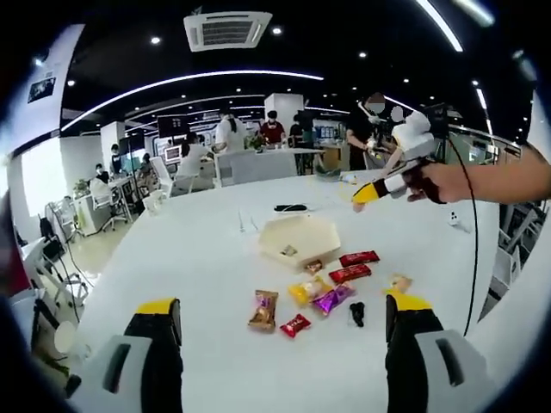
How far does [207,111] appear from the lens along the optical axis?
537.3 cm

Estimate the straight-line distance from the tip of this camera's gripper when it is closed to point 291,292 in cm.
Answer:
22.0

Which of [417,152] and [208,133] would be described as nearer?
[417,152]

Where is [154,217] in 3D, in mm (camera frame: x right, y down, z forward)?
(-583, 17, 699)

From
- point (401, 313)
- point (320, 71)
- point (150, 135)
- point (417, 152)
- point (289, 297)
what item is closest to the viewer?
point (401, 313)

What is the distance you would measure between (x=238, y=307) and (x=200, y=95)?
19.454ft

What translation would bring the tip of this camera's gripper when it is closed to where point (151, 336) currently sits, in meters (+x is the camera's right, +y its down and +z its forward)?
(-0.053, 0.003, -0.074)

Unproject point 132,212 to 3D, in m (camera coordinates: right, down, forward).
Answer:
(-3.056, -0.015, 2.839)

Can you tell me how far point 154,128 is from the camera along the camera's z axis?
16.128 ft

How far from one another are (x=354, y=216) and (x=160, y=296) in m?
0.630

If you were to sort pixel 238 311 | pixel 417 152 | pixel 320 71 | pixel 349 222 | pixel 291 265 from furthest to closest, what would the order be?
pixel 320 71 → pixel 349 222 → pixel 291 265 → pixel 238 311 → pixel 417 152

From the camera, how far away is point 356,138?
1517 mm

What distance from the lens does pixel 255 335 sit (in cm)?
23.7

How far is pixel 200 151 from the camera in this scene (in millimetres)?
2253

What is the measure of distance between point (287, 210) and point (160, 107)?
5.934 metres

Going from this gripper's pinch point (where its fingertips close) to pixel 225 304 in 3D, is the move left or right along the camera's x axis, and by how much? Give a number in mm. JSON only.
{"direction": "left", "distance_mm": 100}

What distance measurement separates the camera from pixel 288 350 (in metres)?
0.211

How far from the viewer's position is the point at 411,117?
20.9cm

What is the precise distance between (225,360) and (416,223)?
0.689m

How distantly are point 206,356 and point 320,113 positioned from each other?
6528 millimetres

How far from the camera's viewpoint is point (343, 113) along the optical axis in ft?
17.721

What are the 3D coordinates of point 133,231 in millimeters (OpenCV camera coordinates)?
(-618, 73, 577)

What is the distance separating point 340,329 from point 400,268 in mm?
222

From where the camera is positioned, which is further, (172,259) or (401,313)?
(172,259)

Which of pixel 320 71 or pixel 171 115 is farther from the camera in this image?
pixel 320 71

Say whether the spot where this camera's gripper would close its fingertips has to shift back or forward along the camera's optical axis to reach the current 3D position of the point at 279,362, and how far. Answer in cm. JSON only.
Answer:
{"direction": "forward", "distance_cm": 6.8}

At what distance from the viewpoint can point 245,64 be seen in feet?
9.765
